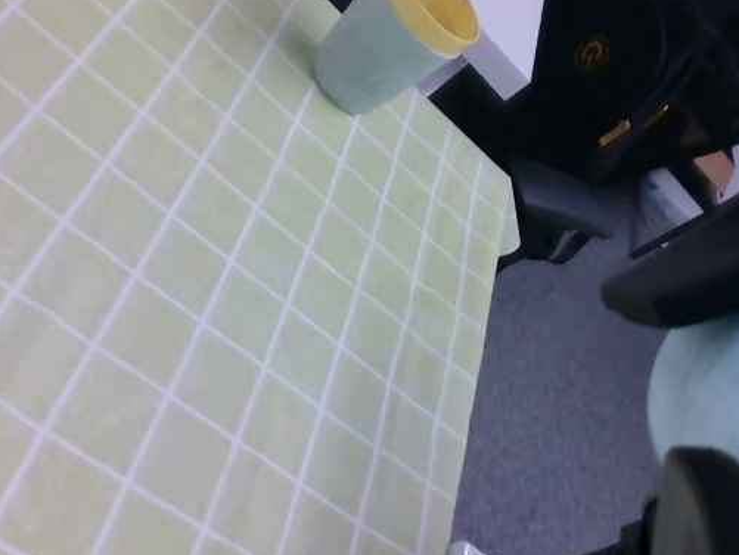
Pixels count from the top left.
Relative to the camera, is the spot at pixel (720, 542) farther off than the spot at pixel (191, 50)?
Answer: no
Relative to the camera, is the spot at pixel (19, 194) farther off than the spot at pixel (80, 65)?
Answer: no
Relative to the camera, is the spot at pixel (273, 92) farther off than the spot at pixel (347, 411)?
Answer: yes
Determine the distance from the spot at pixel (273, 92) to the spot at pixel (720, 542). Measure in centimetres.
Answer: around 48 cm
